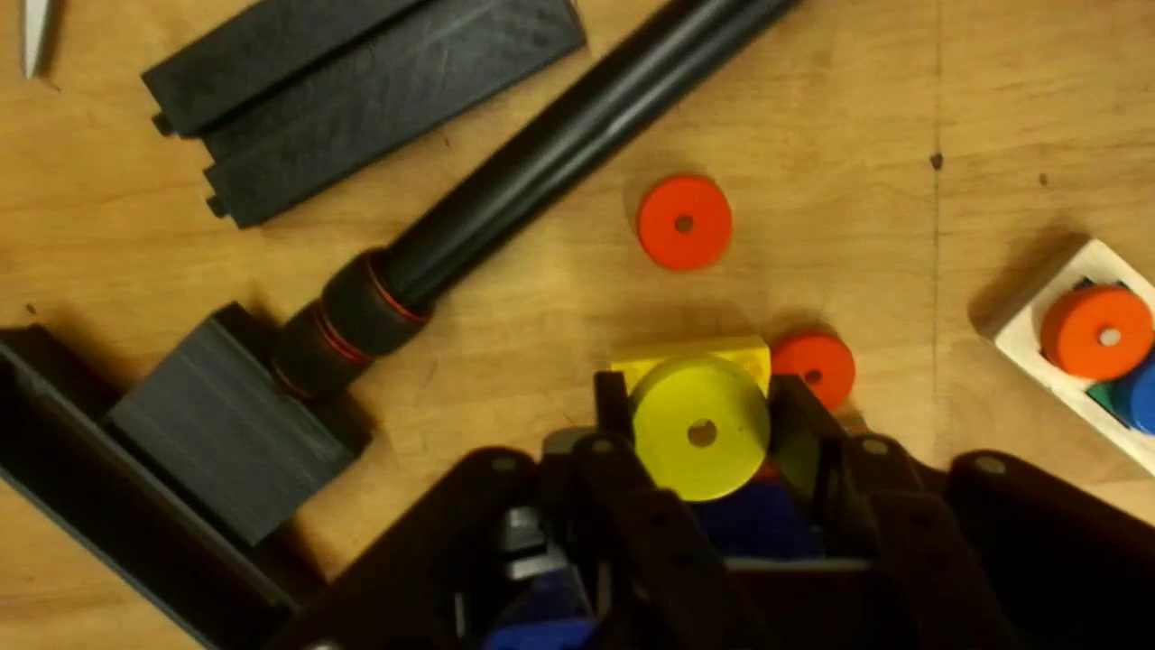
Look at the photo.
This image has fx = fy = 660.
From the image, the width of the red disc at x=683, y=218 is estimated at 3.6cm.
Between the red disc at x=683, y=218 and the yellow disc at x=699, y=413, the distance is 11.2cm.
